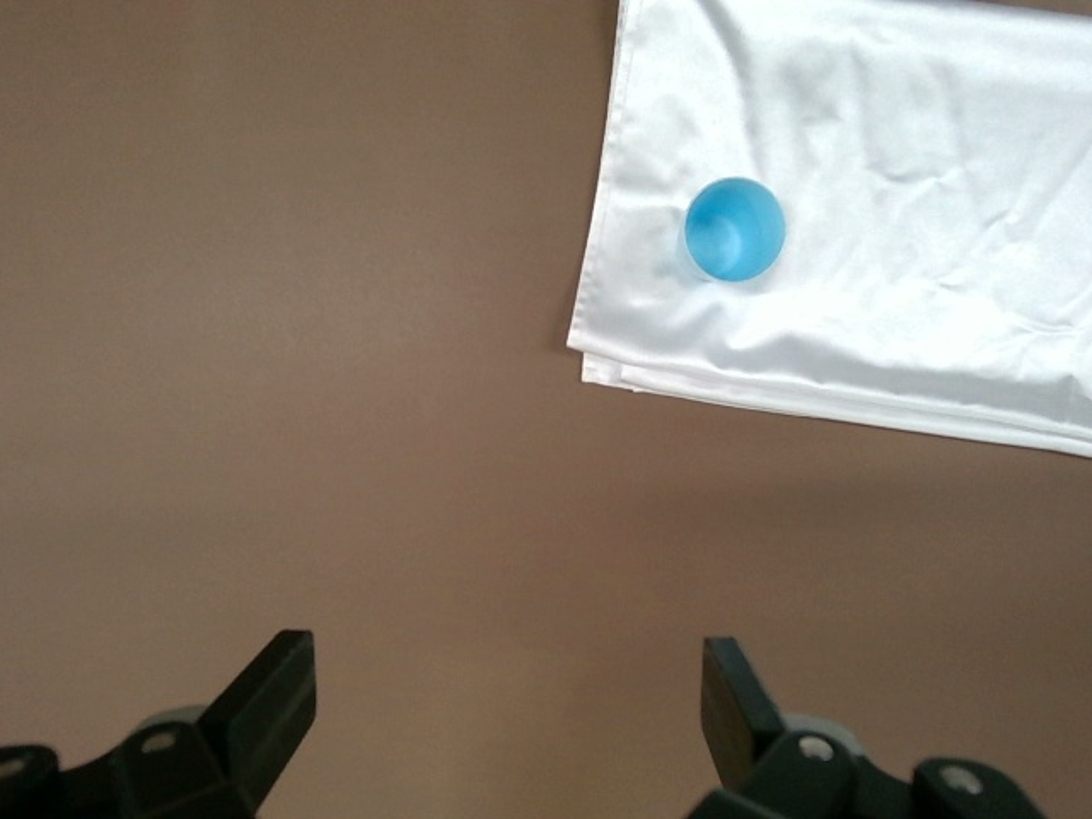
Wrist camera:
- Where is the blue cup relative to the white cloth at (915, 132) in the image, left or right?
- Left
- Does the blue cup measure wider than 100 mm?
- No
